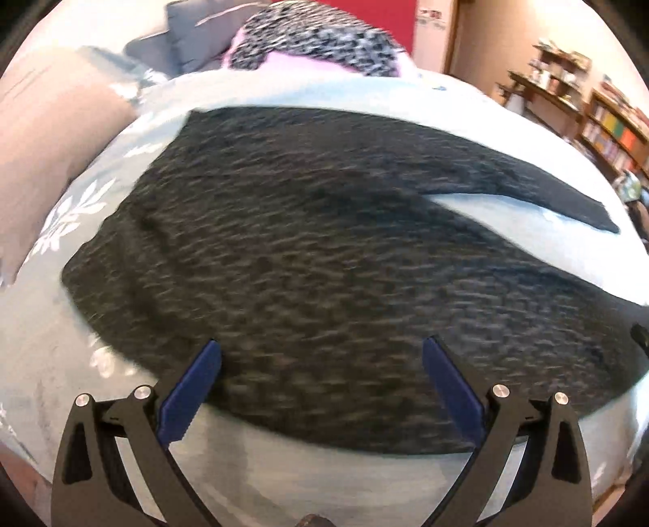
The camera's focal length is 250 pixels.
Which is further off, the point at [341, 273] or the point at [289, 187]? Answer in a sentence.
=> Ranking the point at [341, 273] and the point at [289, 187] by depth, the farther comes out as the point at [289, 187].
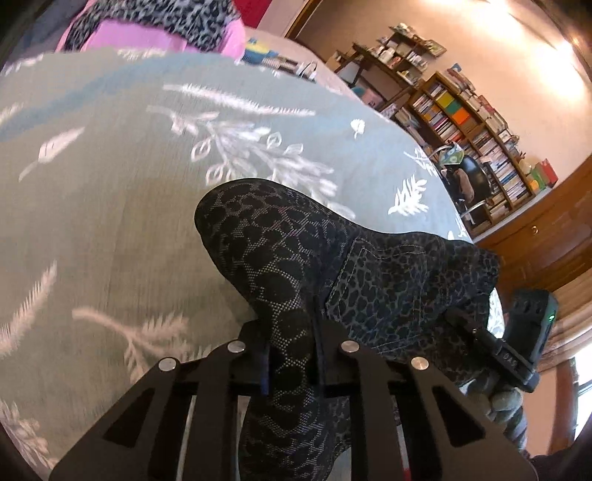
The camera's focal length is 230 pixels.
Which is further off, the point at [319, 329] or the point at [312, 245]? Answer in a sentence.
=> Ranking the point at [319, 329] and the point at [312, 245] by depth, the farther comes out as the point at [312, 245].
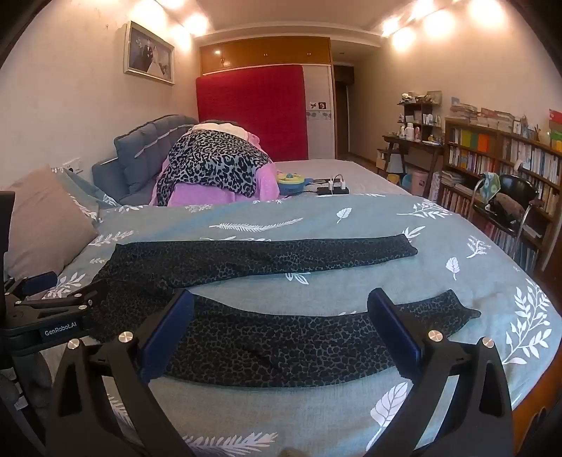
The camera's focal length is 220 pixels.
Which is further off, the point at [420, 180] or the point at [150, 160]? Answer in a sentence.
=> Ranking the point at [420, 180] and the point at [150, 160] by depth, the farther comes out as the point at [420, 180].
